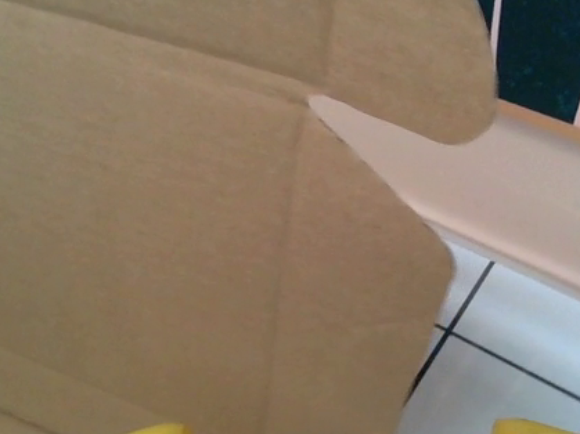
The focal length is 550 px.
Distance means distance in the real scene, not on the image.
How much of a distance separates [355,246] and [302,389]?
6.5cm

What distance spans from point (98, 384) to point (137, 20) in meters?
0.166

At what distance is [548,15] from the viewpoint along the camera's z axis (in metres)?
0.375

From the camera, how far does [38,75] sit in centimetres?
16.1

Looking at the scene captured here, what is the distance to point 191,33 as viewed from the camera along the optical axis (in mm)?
135

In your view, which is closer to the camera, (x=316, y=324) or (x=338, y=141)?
(x=338, y=141)

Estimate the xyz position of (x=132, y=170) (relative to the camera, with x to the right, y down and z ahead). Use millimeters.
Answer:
(-46, -13, 165)

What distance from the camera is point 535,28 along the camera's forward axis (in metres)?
0.383

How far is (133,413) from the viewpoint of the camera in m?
0.243

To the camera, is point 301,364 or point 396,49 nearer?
point 396,49

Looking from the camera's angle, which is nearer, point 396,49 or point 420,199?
point 396,49

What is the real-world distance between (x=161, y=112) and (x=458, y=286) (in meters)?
0.311

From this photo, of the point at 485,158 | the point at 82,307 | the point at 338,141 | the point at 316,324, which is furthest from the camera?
the point at 485,158

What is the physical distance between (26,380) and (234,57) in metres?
0.212

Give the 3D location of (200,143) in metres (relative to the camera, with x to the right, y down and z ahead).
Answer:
(-0.024, -0.020, 0.149)

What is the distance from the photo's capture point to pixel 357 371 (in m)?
0.167

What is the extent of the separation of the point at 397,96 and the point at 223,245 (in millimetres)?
72

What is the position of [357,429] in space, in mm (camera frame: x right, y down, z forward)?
(23, 72, 180)

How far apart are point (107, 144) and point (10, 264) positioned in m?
0.087

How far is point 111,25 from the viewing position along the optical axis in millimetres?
143

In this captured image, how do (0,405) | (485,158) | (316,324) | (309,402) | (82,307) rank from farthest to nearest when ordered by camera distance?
(485,158)
(0,405)
(82,307)
(309,402)
(316,324)

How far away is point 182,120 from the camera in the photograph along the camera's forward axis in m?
0.148

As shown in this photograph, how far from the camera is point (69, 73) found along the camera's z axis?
0.513 feet
